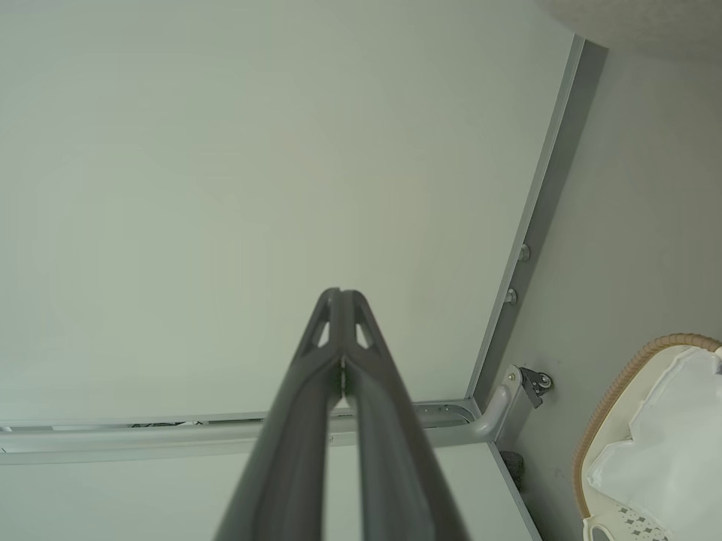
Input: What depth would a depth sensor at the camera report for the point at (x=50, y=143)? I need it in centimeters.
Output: ~52 cm
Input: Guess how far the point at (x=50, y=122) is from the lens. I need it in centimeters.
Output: ~50 cm
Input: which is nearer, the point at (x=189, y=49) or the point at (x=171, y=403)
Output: the point at (x=189, y=49)
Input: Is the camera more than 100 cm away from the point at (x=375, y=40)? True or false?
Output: false
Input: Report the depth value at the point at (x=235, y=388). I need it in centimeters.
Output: ~83 cm
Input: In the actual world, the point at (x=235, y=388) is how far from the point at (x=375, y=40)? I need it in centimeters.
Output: ~74 cm
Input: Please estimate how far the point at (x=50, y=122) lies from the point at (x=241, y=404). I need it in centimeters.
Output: ~68 cm
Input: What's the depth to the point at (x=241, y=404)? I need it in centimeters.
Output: ~86 cm
